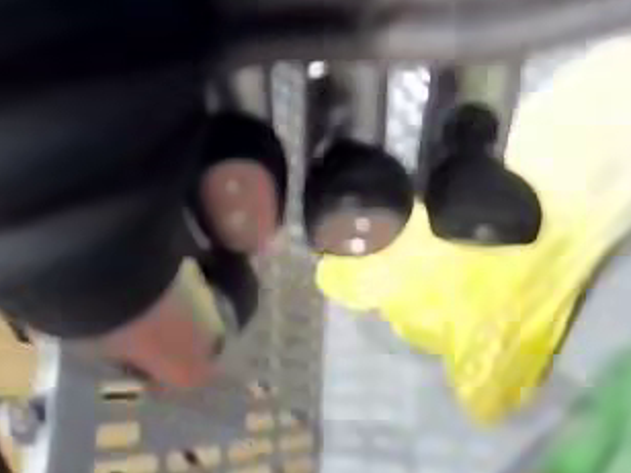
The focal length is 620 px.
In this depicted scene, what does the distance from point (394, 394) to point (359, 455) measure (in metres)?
0.039

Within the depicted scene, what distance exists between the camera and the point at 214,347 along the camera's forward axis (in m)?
0.107

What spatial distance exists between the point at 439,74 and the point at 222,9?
0.064m

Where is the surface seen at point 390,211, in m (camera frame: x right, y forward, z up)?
(0.012, 0.105, 0.004)

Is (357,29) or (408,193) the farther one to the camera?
(408,193)

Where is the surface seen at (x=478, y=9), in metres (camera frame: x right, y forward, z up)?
(0.016, 0.064, 0.022)

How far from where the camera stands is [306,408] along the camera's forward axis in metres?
0.336

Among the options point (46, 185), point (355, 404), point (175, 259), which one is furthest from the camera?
point (355, 404)

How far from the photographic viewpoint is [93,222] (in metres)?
0.063

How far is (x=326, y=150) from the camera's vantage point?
4.23 inches

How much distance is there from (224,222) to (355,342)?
0.249 meters

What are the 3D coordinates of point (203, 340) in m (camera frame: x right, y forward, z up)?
(-0.019, 0.102, -0.018)

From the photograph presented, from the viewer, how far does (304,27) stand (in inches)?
2.59

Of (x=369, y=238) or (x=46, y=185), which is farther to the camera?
(x=369, y=238)

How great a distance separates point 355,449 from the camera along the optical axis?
0.334 meters

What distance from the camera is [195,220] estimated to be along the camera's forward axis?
0.102 m

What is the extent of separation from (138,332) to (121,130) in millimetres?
37

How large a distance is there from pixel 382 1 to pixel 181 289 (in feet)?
0.159

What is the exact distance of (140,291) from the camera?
0.253ft

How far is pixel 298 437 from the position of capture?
329mm

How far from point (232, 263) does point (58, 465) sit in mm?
119

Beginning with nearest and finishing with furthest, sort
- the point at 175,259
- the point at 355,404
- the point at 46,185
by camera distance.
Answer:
the point at 46,185
the point at 175,259
the point at 355,404

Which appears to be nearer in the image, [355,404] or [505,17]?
[505,17]
